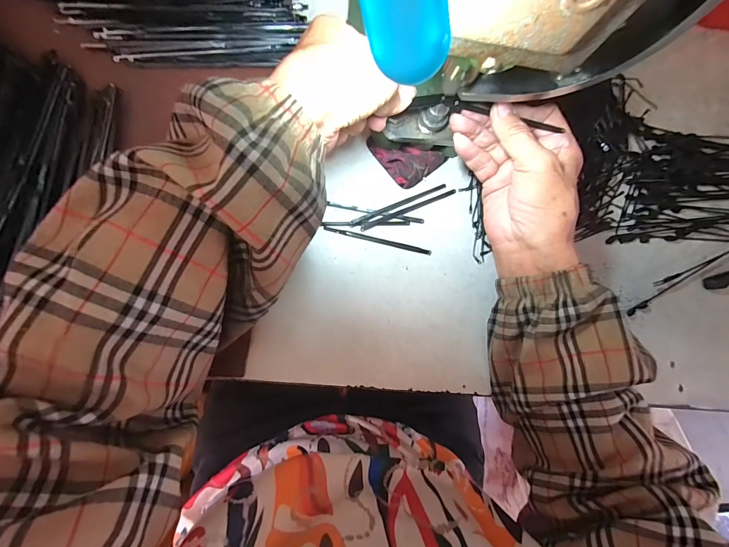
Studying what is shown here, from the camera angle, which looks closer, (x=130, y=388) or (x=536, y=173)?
(x=130, y=388)

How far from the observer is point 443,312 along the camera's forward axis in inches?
12.05

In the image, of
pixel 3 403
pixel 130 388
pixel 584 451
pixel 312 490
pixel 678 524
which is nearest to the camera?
pixel 3 403

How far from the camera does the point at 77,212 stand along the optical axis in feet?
0.558

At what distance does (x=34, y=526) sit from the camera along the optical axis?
0.117 metres

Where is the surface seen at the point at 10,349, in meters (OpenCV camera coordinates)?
(-0.146, 0.031, 0.139)

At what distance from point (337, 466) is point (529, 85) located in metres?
0.338

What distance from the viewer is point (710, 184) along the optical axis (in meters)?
0.358

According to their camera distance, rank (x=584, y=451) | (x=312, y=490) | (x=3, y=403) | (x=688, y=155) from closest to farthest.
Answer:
(x=3, y=403) < (x=584, y=451) < (x=312, y=490) < (x=688, y=155)

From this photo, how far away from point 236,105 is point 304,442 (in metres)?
0.321

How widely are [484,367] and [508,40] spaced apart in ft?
0.805

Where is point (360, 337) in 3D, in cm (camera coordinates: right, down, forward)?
(-0.3, 5.6, 29.3)

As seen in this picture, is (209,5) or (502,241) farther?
(209,5)

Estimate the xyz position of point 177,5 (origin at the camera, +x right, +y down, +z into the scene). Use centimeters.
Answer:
(-16.4, -23.6, 29.6)

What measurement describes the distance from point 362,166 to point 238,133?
0.587 feet

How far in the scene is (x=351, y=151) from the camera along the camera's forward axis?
31.6 cm

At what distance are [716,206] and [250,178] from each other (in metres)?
0.474

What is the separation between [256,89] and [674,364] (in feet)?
1.418

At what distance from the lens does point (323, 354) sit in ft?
0.948

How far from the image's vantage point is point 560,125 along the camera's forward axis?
26.3 cm

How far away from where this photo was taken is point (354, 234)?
0.306 m

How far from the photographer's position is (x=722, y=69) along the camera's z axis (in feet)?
1.217

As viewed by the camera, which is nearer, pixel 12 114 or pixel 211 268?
pixel 211 268
